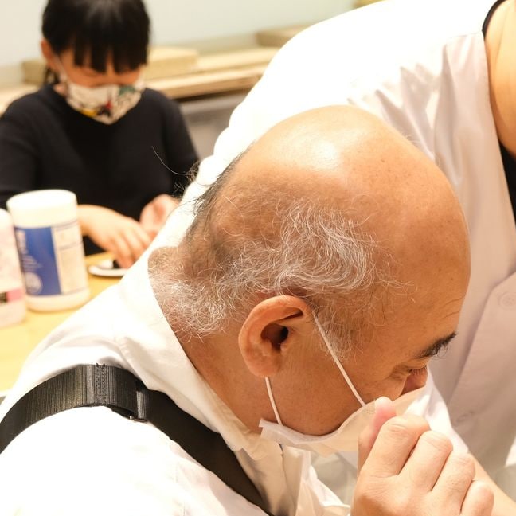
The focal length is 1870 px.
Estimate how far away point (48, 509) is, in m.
1.394
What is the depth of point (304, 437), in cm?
151.7
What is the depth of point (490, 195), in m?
1.951
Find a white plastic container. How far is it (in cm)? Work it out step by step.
Position in the image: (49, 248)
Edges: (37, 190), (61, 310)
Span in the image = √((61 - 37)² + (310 - 190)²) = 122 px
Actual span ≈ 17.4 cm
Depth = focal length · actual span / span in the image = 1870 · 17.4 / 122 = 266.7 cm
